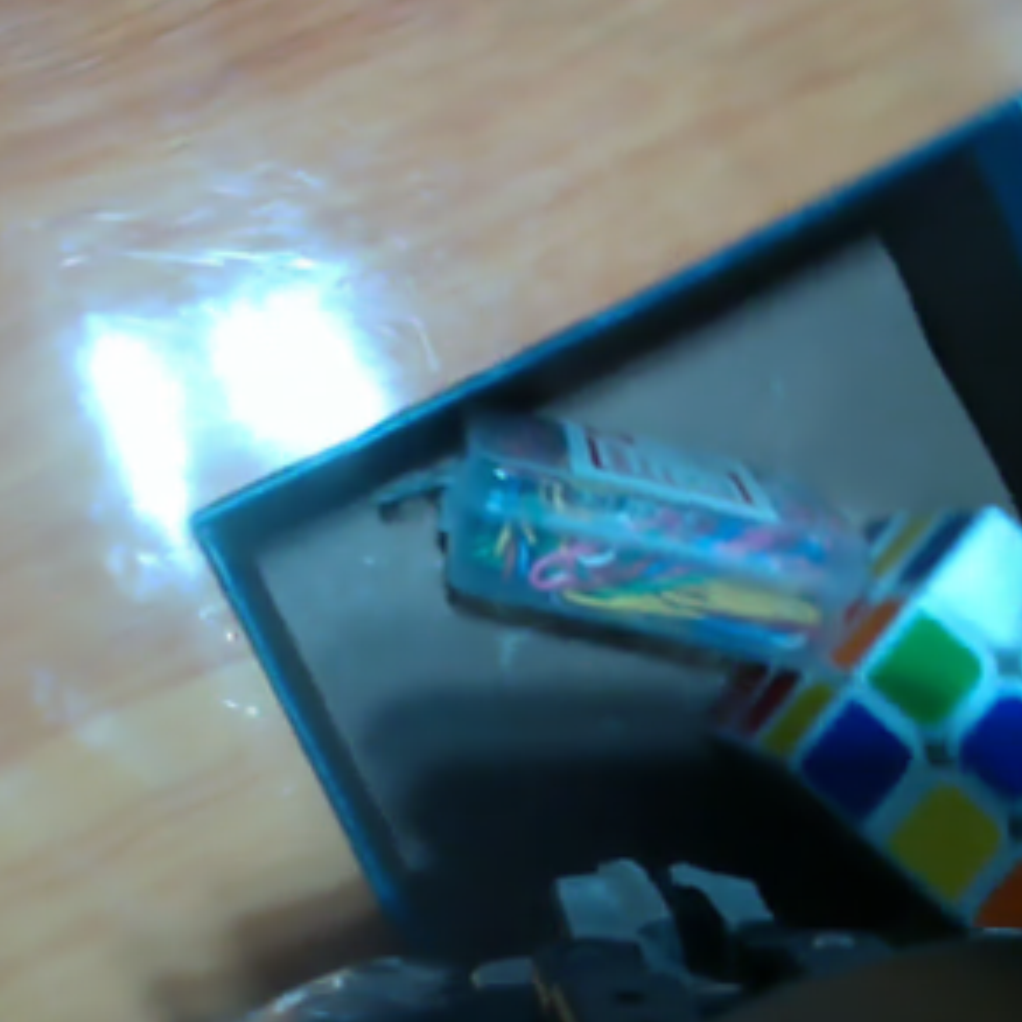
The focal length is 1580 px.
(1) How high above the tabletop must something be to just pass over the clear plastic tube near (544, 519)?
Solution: ~0.053 m
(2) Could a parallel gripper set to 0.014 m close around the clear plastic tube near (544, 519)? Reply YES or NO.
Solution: NO
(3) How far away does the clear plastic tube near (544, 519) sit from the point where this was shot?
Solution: ~0.262 m
